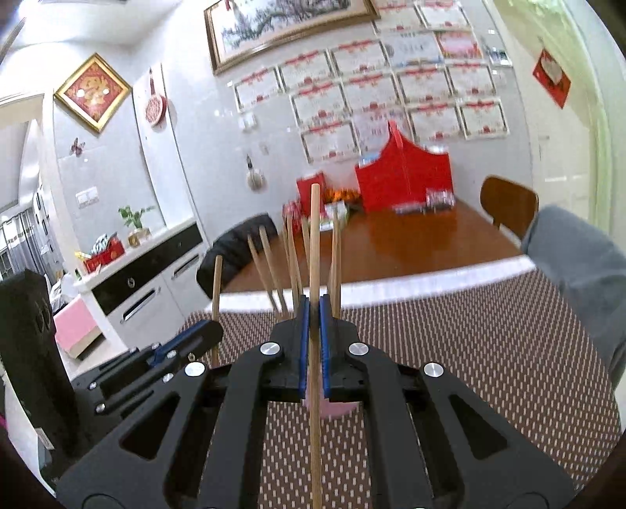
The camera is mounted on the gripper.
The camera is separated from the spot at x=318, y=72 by 39.4 in.
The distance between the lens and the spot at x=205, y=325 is 6.0 in.
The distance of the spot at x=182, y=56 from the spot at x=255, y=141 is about 35.2 in.
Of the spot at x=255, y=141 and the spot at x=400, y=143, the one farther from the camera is the spot at x=255, y=141.
